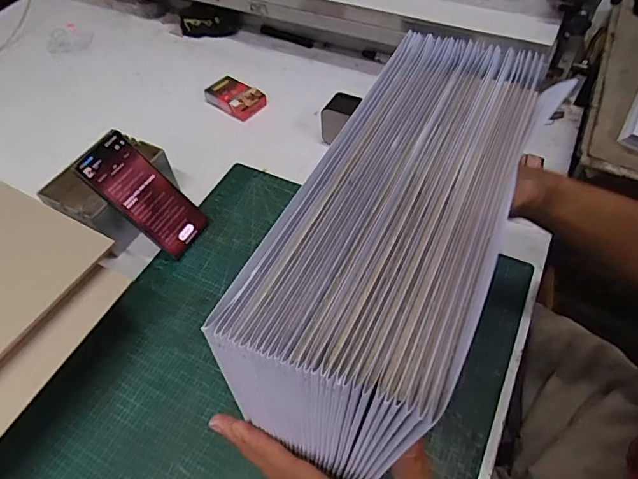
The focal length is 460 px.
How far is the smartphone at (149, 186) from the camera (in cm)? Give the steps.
Edge pixels: (91, 147), (193, 241)
Physical span across the line of sight ≈ 17.3 cm
Span in the image = √((193 − 91)² + (241 − 147)²) = 139 px
Depth = focal length × physical span / span in the image = 460 × 17.3 / 139 = 57.3 cm
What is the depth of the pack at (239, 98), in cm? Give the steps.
Edge pixels: (212, 84), (259, 111)
Physical span across the line of sight ≈ 9.2 cm
Span in the image = √((259 − 212)² + (111 − 84)²) = 54 px
Depth = focal length × physical span / span in the image = 460 × 9.2 / 54 = 78.4 cm
